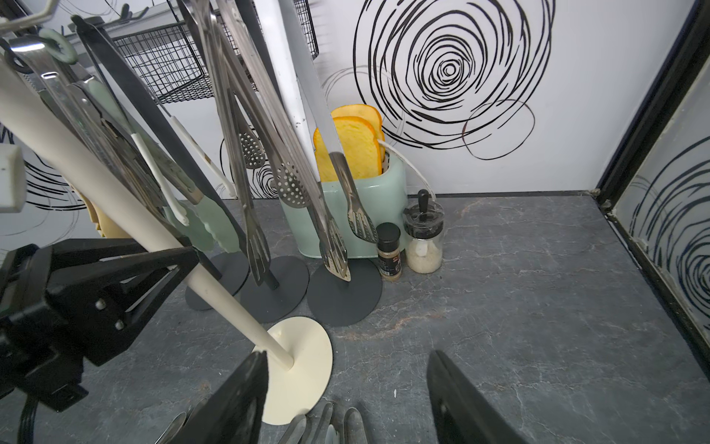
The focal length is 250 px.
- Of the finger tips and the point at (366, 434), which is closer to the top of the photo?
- the finger tips
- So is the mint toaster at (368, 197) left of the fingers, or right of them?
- right
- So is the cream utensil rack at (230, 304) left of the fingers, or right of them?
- left
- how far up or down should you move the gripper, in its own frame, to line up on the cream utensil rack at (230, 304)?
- down 9.8 centimeters
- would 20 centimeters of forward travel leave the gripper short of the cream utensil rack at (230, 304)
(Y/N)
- N
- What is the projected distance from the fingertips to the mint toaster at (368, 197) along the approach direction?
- about 30.2 centimeters
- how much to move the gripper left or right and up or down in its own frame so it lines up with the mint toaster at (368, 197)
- right 3.0 centimeters, down 5.5 centimeters
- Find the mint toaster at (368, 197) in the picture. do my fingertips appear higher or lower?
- lower
